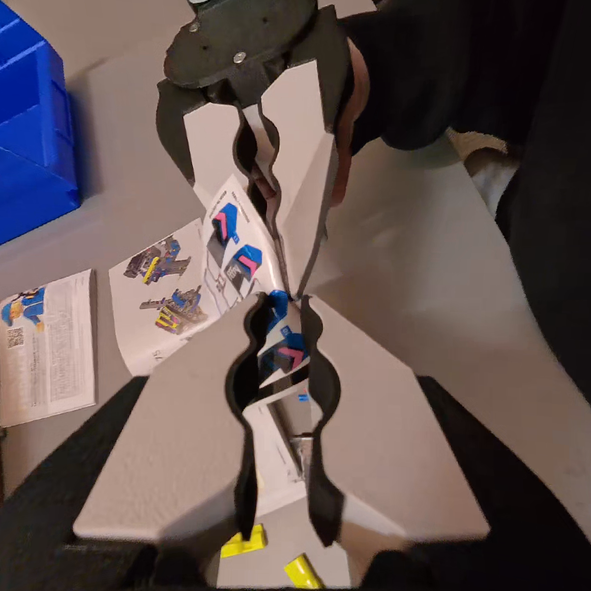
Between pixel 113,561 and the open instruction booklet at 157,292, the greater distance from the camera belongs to the open instruction booklet at 157,292.
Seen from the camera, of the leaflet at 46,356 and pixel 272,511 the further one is the leaflet at 46,356.
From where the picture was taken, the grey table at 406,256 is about three hundred twenty-eight millimetres away.
